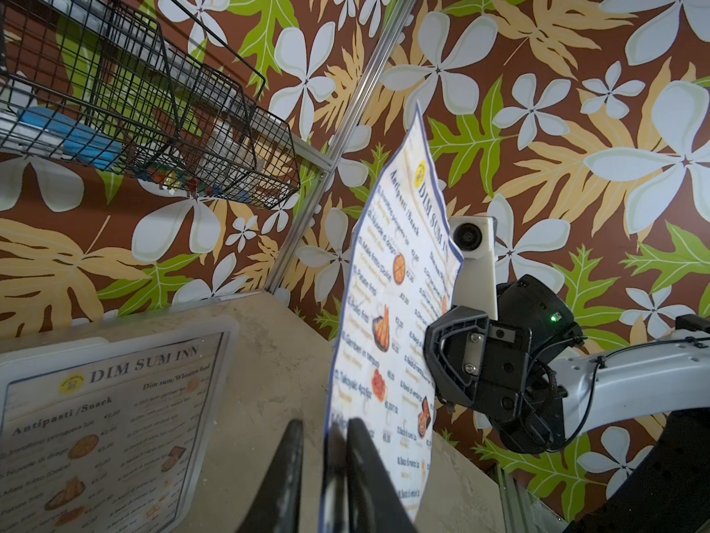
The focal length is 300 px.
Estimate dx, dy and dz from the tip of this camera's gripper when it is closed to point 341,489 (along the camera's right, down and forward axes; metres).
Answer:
(0.004, 0.009, -0.011)

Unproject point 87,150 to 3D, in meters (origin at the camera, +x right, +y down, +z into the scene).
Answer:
(-0.225, -0.091, 0.229)

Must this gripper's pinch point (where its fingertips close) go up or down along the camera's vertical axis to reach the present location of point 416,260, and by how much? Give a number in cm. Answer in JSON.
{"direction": "up", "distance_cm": 5.3}

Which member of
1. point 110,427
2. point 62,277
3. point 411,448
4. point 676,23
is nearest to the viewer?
point 411,448

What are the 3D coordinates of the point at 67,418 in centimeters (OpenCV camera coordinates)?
(-17.4, 8.6, 16.6)

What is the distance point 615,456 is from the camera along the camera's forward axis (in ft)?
2.21

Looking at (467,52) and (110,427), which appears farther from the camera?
(467,52)

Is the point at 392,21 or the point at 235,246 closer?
the point at 235,246

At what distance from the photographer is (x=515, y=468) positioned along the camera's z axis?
738 millimetres

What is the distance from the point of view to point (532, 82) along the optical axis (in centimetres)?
67.9

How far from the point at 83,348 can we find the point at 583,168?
83.2 centimetres

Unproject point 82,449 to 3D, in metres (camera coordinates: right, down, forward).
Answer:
(-0.179, 0.112, 0.180)

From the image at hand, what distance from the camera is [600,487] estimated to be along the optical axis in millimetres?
683

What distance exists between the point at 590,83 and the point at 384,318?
2.560 feet

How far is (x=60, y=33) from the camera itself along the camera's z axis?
10.59 inches

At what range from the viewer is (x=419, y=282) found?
0.17 metres

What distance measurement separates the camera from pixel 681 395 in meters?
0.32

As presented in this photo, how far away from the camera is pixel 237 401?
47.1 cm

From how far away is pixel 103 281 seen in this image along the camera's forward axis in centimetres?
44.6

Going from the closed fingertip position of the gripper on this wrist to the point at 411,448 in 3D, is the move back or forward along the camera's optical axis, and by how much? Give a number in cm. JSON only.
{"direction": "forward", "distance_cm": 6.7}

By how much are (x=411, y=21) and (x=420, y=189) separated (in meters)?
0.82

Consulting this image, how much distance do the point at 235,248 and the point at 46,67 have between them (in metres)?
0.45

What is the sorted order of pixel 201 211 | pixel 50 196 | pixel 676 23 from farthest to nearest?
pixel 676 23 > pixel 201 211 > pixel 50 196

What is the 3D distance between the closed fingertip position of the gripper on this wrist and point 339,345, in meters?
0.03

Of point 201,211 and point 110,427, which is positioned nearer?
point 110,427

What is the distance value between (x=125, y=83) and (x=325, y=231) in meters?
0.58

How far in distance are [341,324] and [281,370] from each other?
548 mm
